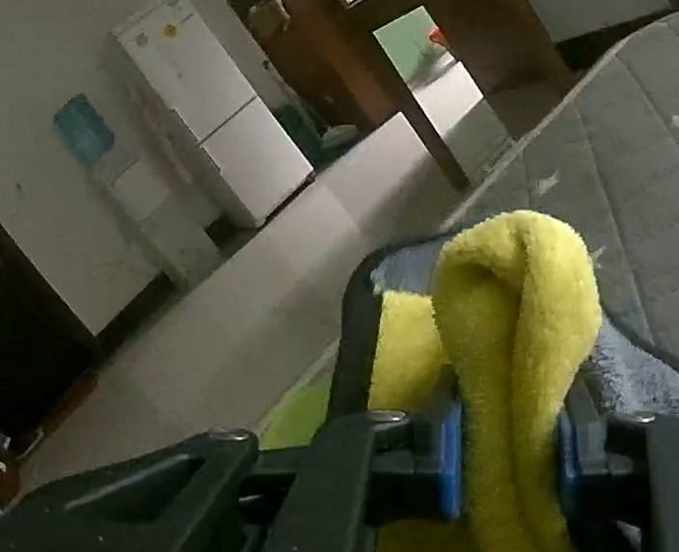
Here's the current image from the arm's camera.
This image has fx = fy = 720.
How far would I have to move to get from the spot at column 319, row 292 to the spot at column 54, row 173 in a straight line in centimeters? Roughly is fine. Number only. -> 202
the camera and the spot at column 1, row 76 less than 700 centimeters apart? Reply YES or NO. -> YES
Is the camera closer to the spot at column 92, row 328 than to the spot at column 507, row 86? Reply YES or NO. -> NO
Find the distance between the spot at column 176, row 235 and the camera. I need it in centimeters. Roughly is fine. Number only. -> 409
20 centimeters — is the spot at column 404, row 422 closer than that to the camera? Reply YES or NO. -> YES
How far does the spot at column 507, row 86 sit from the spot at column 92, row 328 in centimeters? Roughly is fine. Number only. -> 274
